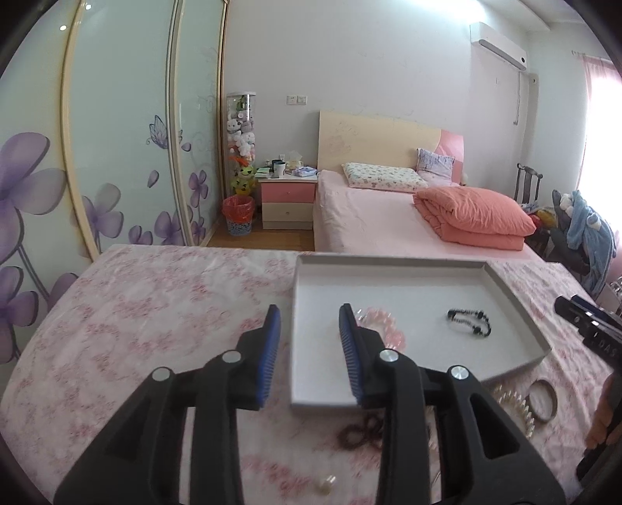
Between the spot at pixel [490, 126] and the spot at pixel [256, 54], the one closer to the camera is the spot at pixel [256, 54].
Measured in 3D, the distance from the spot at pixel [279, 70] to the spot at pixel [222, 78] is 51 cm.
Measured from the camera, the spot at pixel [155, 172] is 104 cm away.
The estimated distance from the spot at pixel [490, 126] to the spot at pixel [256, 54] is 251 cm.
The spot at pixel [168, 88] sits 93 cm from the camera.
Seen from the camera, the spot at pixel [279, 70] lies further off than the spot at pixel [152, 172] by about 61 cm.
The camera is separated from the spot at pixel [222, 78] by 159 cm.
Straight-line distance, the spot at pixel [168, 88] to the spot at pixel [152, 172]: 52 cm.
